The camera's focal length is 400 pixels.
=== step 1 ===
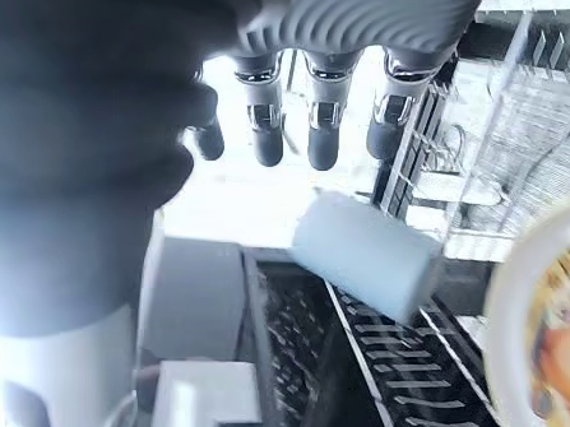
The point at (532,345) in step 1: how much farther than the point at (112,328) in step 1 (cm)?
20.9
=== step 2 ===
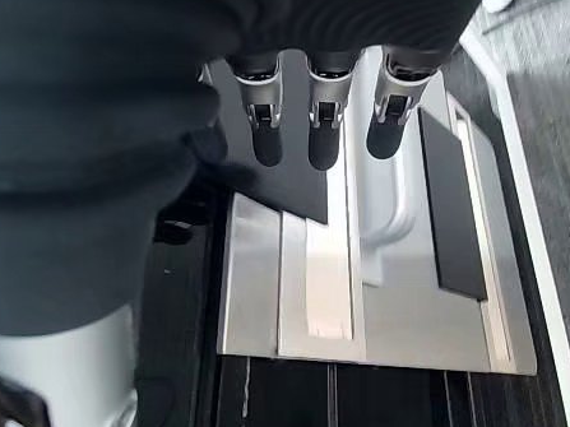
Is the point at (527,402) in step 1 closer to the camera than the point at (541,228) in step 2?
yes
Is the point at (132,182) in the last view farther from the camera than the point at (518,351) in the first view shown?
no
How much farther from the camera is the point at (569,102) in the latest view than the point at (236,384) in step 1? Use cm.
54.5
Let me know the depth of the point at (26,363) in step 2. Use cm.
6.4
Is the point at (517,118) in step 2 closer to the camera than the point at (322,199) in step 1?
no
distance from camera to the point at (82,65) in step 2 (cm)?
4.9
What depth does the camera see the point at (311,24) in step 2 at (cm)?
7.4
